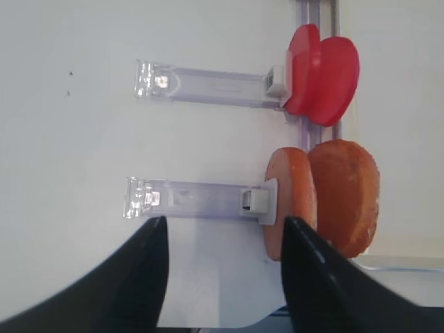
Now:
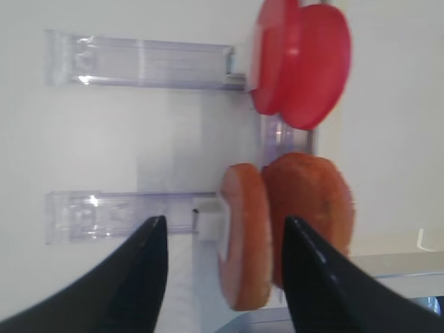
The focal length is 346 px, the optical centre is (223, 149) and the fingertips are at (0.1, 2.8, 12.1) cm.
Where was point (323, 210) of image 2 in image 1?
[353, 171]
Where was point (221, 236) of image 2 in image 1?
[269, 209]
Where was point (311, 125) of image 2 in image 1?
[334, 119]
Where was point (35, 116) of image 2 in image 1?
[124, 119]
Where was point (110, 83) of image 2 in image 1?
[180, 99]
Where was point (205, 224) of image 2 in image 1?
[256, 200]
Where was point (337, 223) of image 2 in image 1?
[365, 179]
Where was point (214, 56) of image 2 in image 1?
[255, 83]
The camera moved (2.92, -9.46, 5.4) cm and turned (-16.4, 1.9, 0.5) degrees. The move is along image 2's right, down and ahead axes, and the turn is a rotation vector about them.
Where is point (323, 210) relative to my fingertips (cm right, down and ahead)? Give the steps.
Same point in image 1: (353, 171)
Lens distortion: small
Without the rotation = (353, 171) rotated by (16.4, -1.9, -0.5) degrees = (343, 70)
Shift in y = 70 − 210 = -140 px
Pixels from centre = 70 − 149 = -79 px
Depth = (focal length × move down − pixels from centre × move ahead) ÷ shift = (346 × (-9.46) − (-79) × 5.4) ÷ (-140) = (-3273.16 − (-426.6)) ÷ (-140) = -2846.56 ÷ (-140) = 20.3 cm
Right of the camera = (x − centre x) × depth ÷ focal length = (323 − 223) × 20.3 ÷ 346 = 5.9 cm
Down from the camera = (y − centre y) × depth ÷ focal length = (210 − 149) × 20.3 ÷ 346 = 3.6 cm
Offset = (right, down, depth) − fingertips = (5.9, 3.6, 20.3) − (0.1, 2.8, 12.1) = (5.8, 0.8, 8.2) cm
If I closed now, would that point be between the fingertips? no
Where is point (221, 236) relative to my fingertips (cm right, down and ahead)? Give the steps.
Same point in image 1: (269, 209)
Lens distortion: small
Without the rotation = (269, 209) rotated by (16.4, -1.9, -0.5) degrees = (257, 109)
Shift in y = 109 − 236 = -127 px
Pixels from centre = 109 − 149 = -40 px
Depth = (focal length × move down − pixels from centre × move ahead) ÷ shift = (346 × (-9.46) − (-40) × 5.4) ÷ (-127) = (-3273.16 − (-216)) ÷ (-127) = -3057.16 ÷ (-127) = 24.1 cm
Right of the camera = (x − centre x) × depth ÷ focal length = (221 − 223) × 24.1 ÷ 346 = -0.1 cm
Down from the camera = (y − centre y) × depth ÷ focal length = (236 − 149) × 24.1 ÷ 346 = 6.1 cm
Offset = (right, down, depth) − fingertips = (-0.1, 6.1, 24.1) − (0.1, 2.8, 12.1) = (-0.2, 3.3, 12.0) cm
If I closed now, would that point be between the fingertips? no
